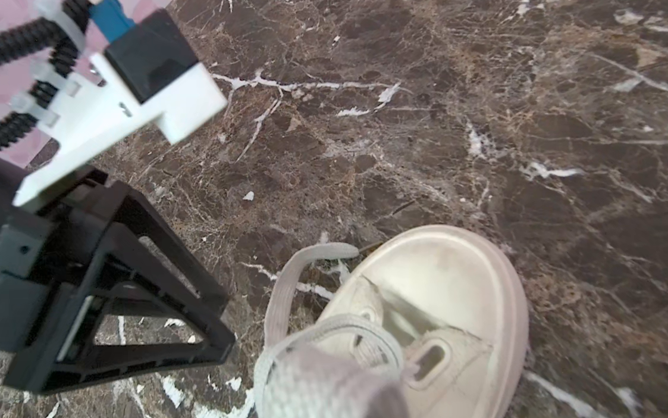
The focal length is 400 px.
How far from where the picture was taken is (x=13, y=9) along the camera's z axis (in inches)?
19.43

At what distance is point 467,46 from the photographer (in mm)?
330

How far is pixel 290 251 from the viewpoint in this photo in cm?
30.2

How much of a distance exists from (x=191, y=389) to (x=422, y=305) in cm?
18.0

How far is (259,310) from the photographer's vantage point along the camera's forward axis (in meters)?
0.29

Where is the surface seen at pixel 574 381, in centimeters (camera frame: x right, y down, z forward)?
(11.6, 7.8, 21.3)

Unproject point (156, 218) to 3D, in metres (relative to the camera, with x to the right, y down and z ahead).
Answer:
(-0.095, 0.005, 0.204)

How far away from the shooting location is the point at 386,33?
0.37 m

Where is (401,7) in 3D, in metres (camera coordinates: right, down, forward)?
(0.063, -0.180, 0.381)

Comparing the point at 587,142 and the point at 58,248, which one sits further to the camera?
the point at 587,142

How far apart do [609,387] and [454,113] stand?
0.18 metres

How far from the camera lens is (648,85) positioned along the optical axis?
0.27 m

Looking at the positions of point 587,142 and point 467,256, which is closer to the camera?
point 467,256

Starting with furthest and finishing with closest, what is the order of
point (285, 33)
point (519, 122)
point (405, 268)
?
point (285, 33) > point (519, 122) > point (405, 268)

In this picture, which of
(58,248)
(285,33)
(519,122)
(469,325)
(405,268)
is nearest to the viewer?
(58,248)

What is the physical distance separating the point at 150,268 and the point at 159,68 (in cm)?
7.7

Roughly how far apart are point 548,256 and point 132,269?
0.22 metres

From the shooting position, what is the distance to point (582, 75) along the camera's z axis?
11.20 inches

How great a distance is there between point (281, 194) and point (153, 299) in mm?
176

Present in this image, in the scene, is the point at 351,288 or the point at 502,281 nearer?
the point at 502,281

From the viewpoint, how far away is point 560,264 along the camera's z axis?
238 millimetres

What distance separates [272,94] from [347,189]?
0.14 meters

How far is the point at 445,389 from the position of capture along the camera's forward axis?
0.606 ft
